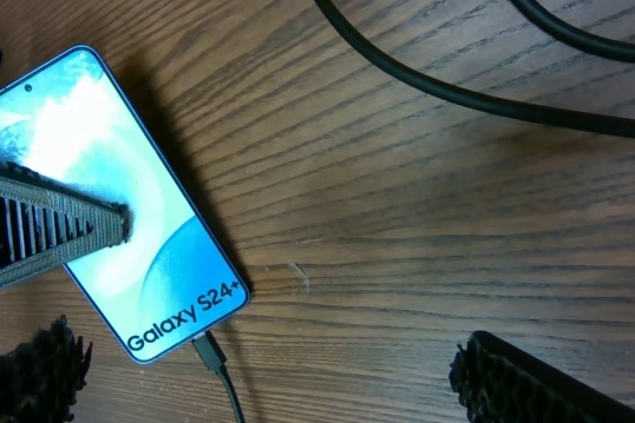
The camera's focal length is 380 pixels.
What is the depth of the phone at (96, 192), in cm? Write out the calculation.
Actual size ≈ 16.0 cm
Endpoints: (23, 78), (190, 338)
Size in pixels = sqrt((190 - 23)^2 + (338 - 78)^2) = 309 px
Distance from the camera = focal length * actual size / size in pixels = 380 * 16.0 / 309 = 19.7 cm
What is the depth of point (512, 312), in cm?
15.5
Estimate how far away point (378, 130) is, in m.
0.164
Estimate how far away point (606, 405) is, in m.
0.061
